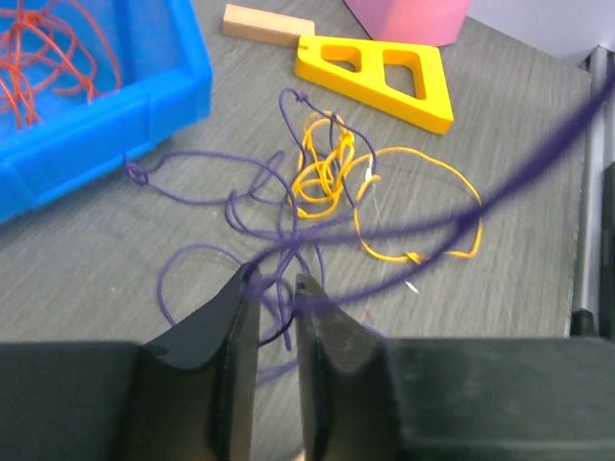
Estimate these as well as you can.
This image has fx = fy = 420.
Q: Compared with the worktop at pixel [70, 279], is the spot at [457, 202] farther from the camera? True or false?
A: true
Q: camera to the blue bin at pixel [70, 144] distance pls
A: 18.6 cm
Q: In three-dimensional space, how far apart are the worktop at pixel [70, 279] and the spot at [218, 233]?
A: 7.9 cm
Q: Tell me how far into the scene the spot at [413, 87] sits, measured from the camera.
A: 35.4 cm
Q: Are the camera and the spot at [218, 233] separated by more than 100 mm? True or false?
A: true
